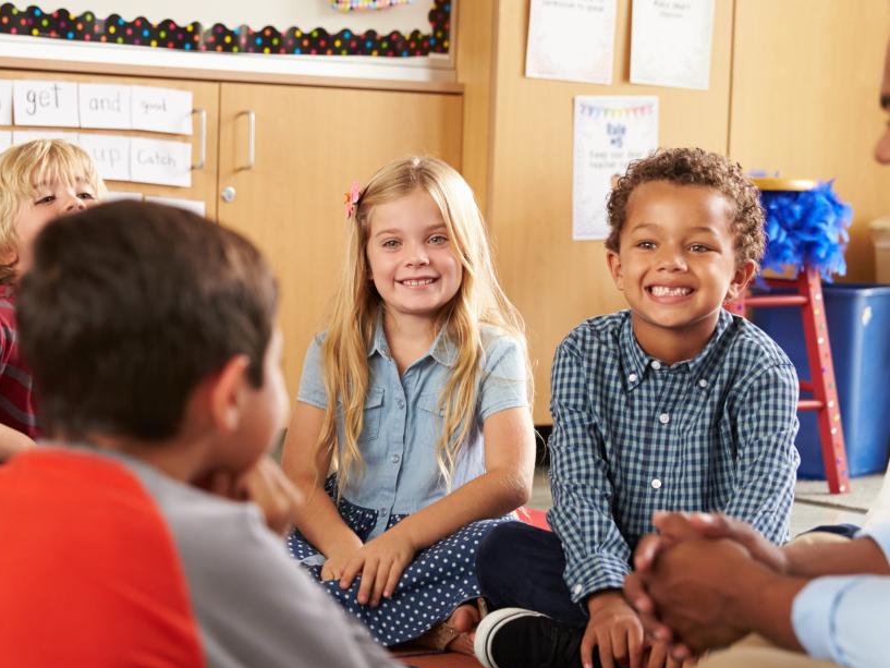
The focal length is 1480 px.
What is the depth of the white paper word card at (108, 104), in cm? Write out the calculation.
Edges: (78, 106), (131, 106)
True span ≈ 11.7 cm
Apparent span = 131 − 78 = 53 px
Depth = focal length × true span / apparent span = 1480 × 11.7 / 53 = 326.7 cm
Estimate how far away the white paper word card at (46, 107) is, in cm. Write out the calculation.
Edges: (12, 103), (78, 103)
True span ≈ 14.3 cm
Apparent span = 78 − 12 = 66 px
Depth = focal length × true span / apparent span = 1480 × 14.3 / 66 = 320.7 cm
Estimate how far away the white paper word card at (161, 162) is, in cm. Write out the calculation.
Edges: (129, 163), (191, 163)
True span ≈ 13.9 cm
Apparent span = 191 − 129 = 62 px
Depth = focal length × true span / apparent span = 1480 × 13.9 / 62 = 331.8 cm
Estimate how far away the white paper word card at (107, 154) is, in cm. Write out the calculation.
Edges: (78, 143), (130, 143)
True span ≈ 11.5 cm
Apparent span = 130 − 78 = 52 px
Depth = focal length × true span / apparent span = 1480 × 11.5 / 52 = 327.3 cm
